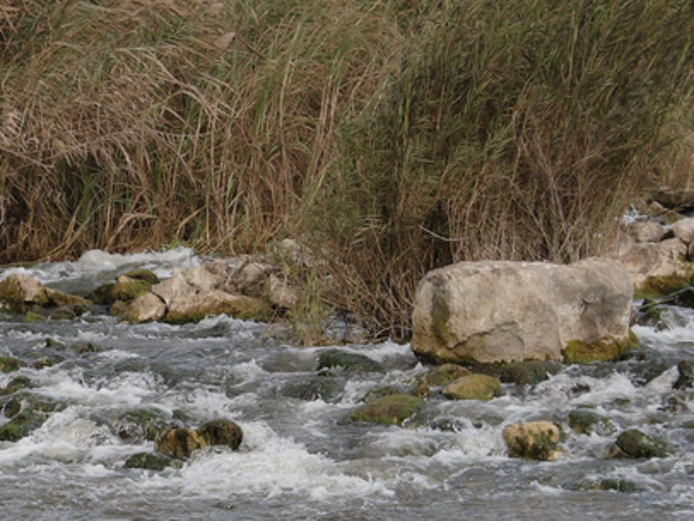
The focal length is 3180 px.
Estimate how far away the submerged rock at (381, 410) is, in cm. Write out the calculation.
Endpoints: (353, 410), (418, 409)
True size: about 23.2 cm
Apparent size = sqrt((418 - 353)^2 + (410 - 409)^2) = 65 px
Distance from the camera = focal length * true size / apparent size = 3180 * 23.2 / 65 = 1135.0 cm
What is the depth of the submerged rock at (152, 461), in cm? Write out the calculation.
Endpoints: (126, 460), (181, 465)
True size: about 18.0 cm
Apparent size = sqrt((181 - 126)^2 + (465 - 460)^2) = 55 px
Distance from the camera = focal length * true size / apparent size = 3180 * 18.0 / 55 = 1040.7 cm
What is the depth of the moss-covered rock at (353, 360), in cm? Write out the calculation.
Endpoints: (316, 360), (382, 365)
True size: about 26.9 cm
Apparent size = sqrt((382 - 316)^2 + (365 - 360)^2) = 66 px
Distance from the camera = focal length * true size / apparent size = 3180 * 26.9 / 66 = 1296.1 cm
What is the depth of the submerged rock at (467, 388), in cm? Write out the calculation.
Endpoints: (442, 388), (499, 388)
True size: about 21.5 cm
Apparent size = 499 - 442 = 57 px
Distance from the camera = focal length * true size / apparent size = 3180 * 21.5 / 57 = 1199.5 cm
